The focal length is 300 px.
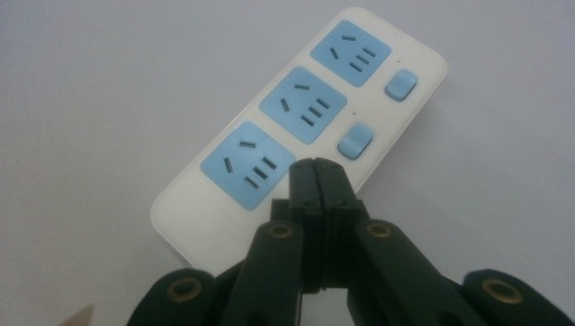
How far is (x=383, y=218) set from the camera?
0.537 ft

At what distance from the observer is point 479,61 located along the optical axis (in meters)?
0.20

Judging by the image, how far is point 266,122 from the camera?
0.487 feet

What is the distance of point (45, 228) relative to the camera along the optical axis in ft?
0.52

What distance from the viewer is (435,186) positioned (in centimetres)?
17.0

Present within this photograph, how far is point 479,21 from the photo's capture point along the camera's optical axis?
209mm

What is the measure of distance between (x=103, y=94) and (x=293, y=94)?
124mm

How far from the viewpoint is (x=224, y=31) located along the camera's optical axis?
0.20 m

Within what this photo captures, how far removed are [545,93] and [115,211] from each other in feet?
0.90

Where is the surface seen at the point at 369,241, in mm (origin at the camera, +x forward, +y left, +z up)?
(68, -19, -18)

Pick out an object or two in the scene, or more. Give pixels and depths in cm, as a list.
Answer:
- switch (355, 140): 14.4 cm
- strip (299, 128): 14.8 cm

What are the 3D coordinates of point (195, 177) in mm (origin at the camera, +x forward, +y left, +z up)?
(139, 43, -7)

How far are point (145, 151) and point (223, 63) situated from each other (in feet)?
0.25

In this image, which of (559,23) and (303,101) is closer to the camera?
(303,101)

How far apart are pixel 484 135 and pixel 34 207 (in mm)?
266

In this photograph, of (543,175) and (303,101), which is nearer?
(303,101)

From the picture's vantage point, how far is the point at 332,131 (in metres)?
0.15

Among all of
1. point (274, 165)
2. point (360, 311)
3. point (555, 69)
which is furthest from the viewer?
point (555, 69)
